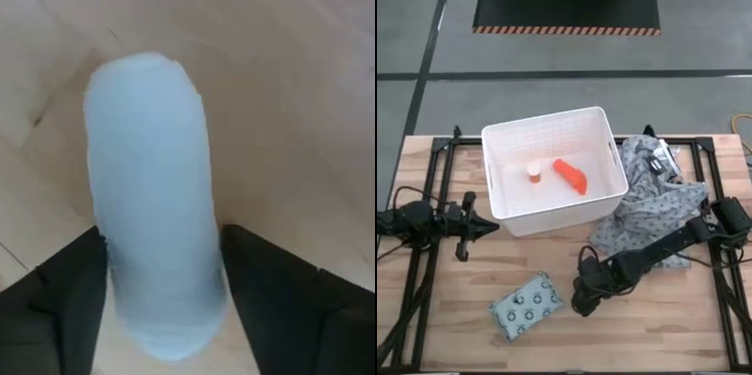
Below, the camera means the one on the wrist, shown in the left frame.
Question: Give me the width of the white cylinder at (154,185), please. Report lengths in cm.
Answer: 3.4 centimetres.

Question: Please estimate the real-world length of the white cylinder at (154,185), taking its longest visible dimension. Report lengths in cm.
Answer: 8.9 centimetres.

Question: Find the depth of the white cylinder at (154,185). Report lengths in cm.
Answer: 9.2 centimetres.

